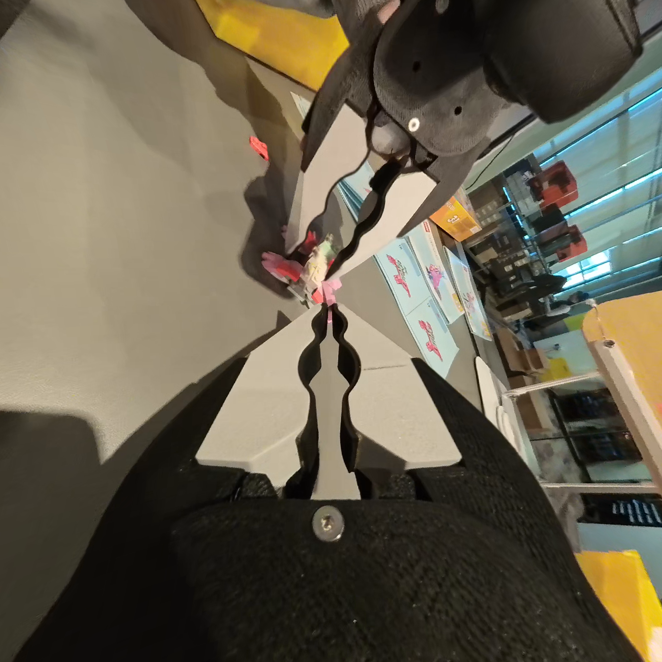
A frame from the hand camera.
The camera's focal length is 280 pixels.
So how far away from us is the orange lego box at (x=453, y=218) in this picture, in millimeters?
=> 606 millimeters.
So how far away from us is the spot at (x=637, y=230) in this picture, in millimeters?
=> 4969 millimeters.
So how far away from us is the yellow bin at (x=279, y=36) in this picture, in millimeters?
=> 276 millimeters.
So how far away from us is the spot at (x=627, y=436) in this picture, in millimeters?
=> 4938 millimeters.
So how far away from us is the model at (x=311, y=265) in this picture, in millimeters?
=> 206 millimeters.
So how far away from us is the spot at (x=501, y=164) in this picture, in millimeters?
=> 3093 millimeters.
